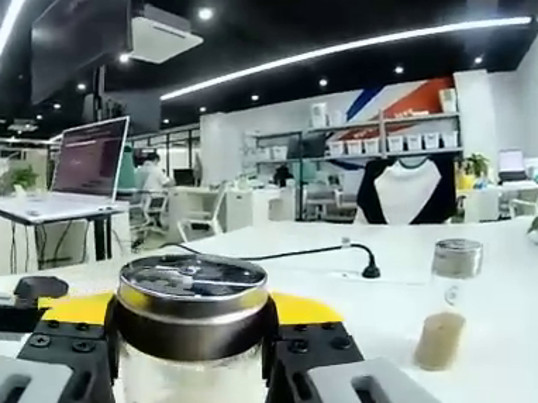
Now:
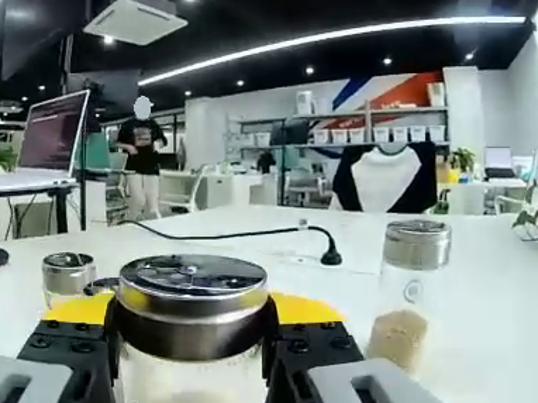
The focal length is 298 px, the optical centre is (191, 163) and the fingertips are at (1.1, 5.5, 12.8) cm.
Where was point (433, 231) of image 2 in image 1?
[471, 248]
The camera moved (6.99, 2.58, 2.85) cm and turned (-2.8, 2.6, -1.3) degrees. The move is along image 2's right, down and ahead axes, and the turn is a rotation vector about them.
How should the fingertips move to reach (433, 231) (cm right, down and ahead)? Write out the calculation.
In image 1: (471, 248)
Lens distortion: too large to triangulate
Depth ~ 14.3 cm
Right of the camera ~ 15.8 cm
Down from the camera ~ 4.5 cm
From the fingertips = (right, down, depth) - fingertips = (15.8, 4.5, 14.3) - (1.1, 5.5, 12.8) = (14.7, -1.0, 1.5) cm
Is that point where the fingertips would close? no
